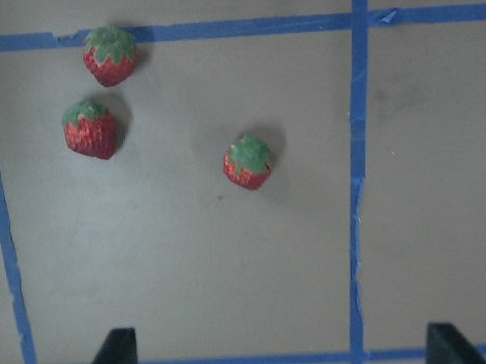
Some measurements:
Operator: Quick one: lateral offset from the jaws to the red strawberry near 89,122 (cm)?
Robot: left 10.4
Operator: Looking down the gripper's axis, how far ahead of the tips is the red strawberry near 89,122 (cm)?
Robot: 12.9
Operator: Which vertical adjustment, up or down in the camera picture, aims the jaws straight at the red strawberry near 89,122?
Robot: up
